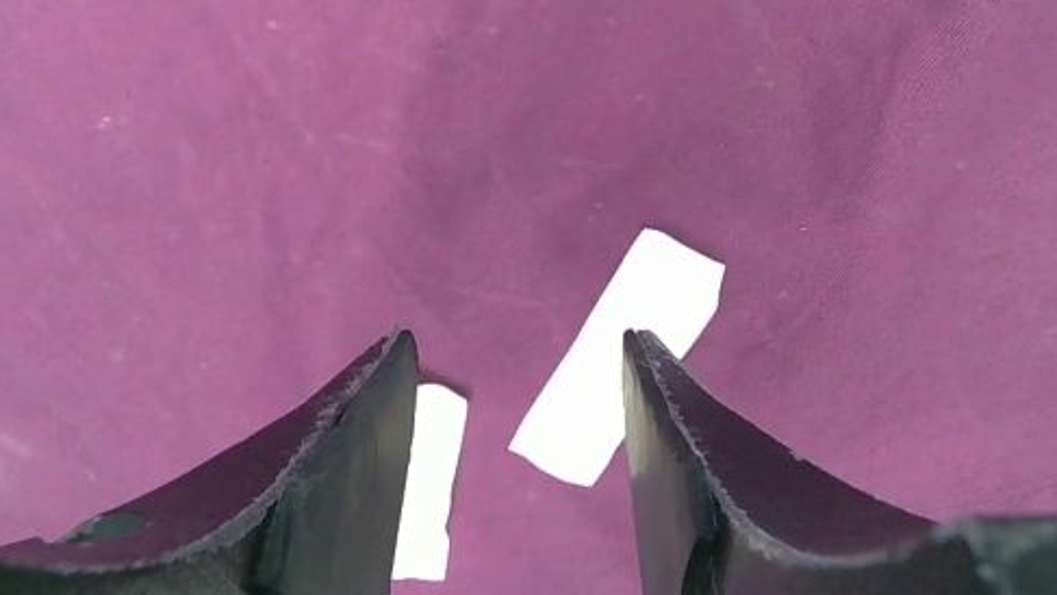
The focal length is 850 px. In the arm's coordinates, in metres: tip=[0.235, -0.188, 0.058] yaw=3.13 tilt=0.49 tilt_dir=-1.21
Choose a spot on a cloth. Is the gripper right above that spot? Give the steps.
Cloth: pixel (315, 11)
Going straight down, the gripper lands at: (564, 240)
Error right in the picture ≈ -0.053 m
Error up in the picture ≈ 0.048 m
Picture right, in the arm's axes = (cos(yaw), sin(yaw)) = (cos(3.13), sin(3.13)) = (-1.000, 0.012)
Picture up, in the arm's axes = (-sin(yaw), cos(yaw)) = (-0.012, -1.000)
Move = error right × picture right + error up × picture up = -0.053 × (-1.000, 0.012) + 0.048 × (-0.012, -1.000) = (0.052, -0.049) m
New position = tip + move = (0.235, -0.188) + (0.052, -0.049) = (0.287, -0.237) m
Distance to move = √(0.052² + (-0.049)²) = 0.071 m
Lined up (within 0.02 m)? 0.071 ≥ 0.02, so no
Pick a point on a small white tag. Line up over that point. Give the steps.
Small white tag: pixel (663, 292)
Going straight down, the gripper lands at: (564, 240)
Error right in the picture ≈ 0.023 m
Error up in the picture ≈ -0.011 m
Picture right, in the arm's axes = (cos(yaw), sin(yaw)) = (cos(3.13), sin(3.13)) = (-1.000, 0.012)
Picture up, in the arm's axes = (-sin(yaw), cos(yaw)) = (-0.012, -1.000)
Move = error right × picture right + error up × picture up = 0.023 × (-1.000, 0.012) + (-0.011) × (-0.012, -1.000) = (-0.023, 0.011) m
New position = tip + move = (0.235, -0.188) + (-0.023, 0.011) = (0.212, -0.177) m
Distance to move = √((-0.023)² + 0.011²) = 0.025 m
Lined up to begin with (within 0.02 m)? 0.025 ≥ 0.02, so no
